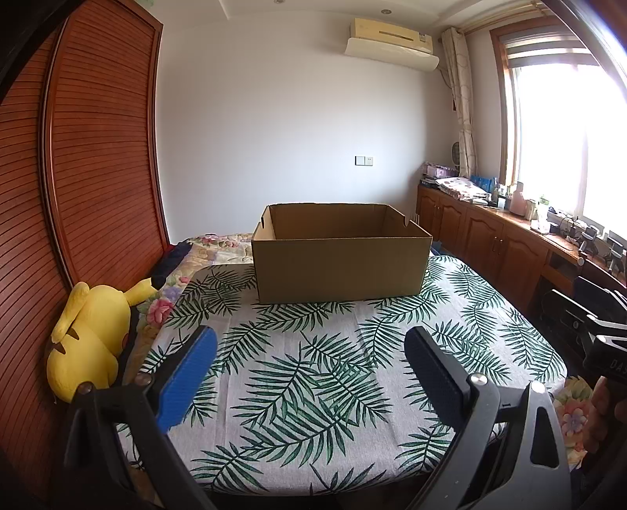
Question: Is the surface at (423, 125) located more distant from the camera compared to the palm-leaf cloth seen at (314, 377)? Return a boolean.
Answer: true

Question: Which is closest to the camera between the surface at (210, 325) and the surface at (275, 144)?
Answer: the surface at (210, 325)

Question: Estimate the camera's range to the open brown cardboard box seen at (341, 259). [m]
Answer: around 0.381 meters

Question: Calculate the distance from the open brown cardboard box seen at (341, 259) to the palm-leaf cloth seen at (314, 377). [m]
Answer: around 0.186 meters

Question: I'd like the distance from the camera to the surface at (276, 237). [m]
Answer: around 0.599 meters

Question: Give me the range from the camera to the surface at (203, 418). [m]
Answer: around 0.211 meters

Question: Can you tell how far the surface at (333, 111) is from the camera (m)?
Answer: around 1.805 meters

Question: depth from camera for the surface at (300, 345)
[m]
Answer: around 0.330 meters

